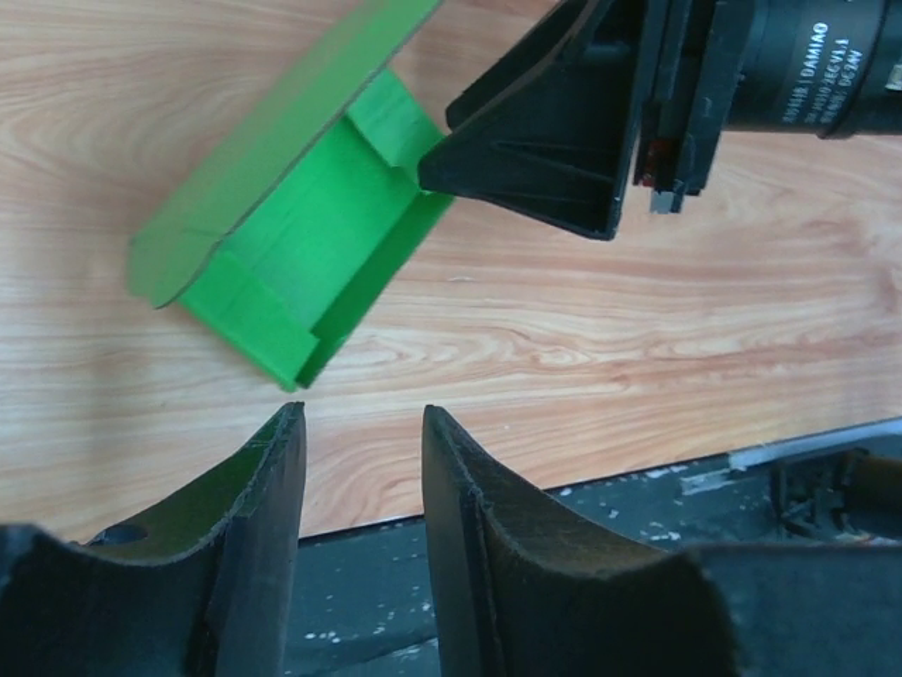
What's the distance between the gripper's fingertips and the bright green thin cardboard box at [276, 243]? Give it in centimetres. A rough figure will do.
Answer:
13 centimetres.
